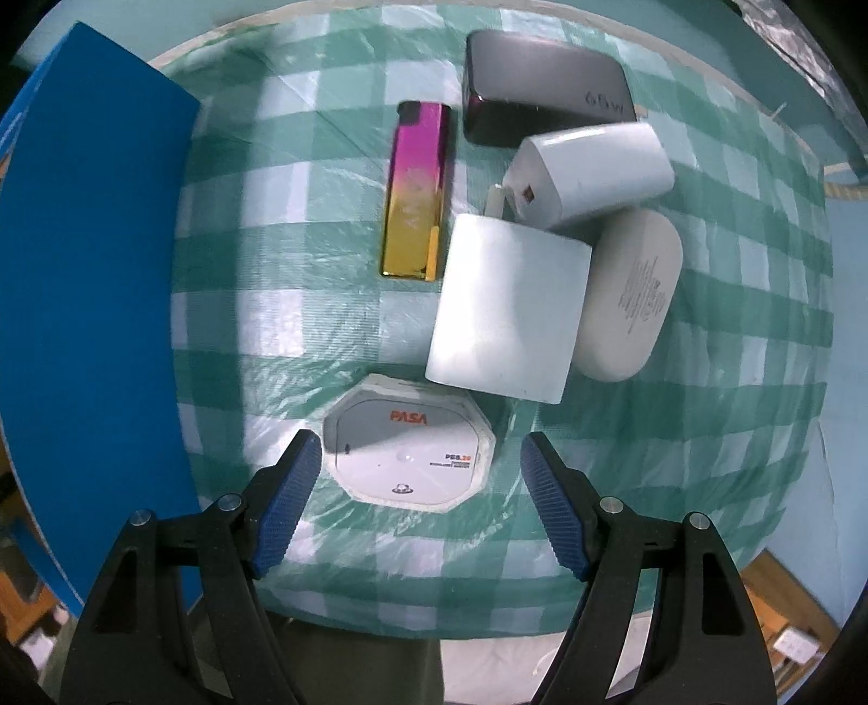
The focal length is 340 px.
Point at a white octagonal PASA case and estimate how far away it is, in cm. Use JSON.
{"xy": [410, 450], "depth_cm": 12.4}
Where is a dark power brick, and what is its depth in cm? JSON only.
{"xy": [546, 82], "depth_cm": 8.4}
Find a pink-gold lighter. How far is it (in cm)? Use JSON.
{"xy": [418, 190], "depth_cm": 12.1}
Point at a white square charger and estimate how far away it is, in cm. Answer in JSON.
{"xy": [508, 309], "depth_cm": 10.8}
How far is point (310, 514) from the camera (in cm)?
15.4
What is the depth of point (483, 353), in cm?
11.1
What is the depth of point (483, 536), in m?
0.15
